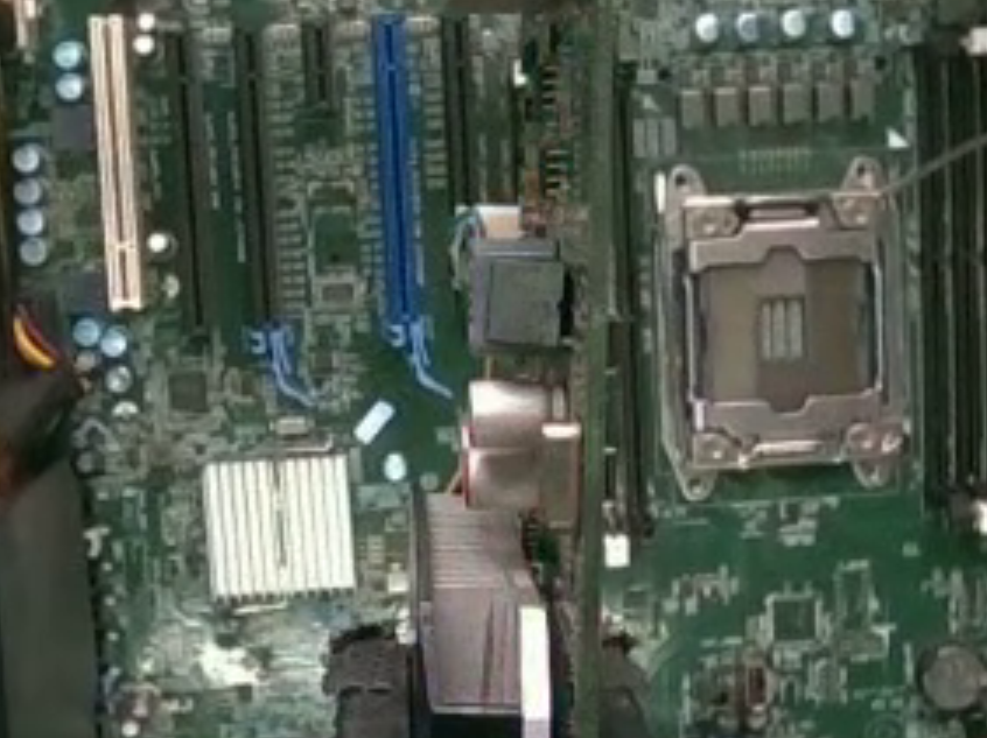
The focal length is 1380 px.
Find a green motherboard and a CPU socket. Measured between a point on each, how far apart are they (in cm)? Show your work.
Green motherboard: at (799, 29), depth ~ 41.2 cm
CPU socket: at (775, 285), depth ~ 42.2 cm
Difference in the image plane ~ 7.7 cm
Depth difference = 42.2 - 41.2 = 1.0 cm
Total distance = sqrt(difference in the image plane**2 + depth difference**2) = sqrt(7.7**2 + 1.0**2) = 7.8 cm
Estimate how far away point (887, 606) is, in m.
0.434
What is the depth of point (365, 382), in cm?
42.1
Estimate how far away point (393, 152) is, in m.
0.409
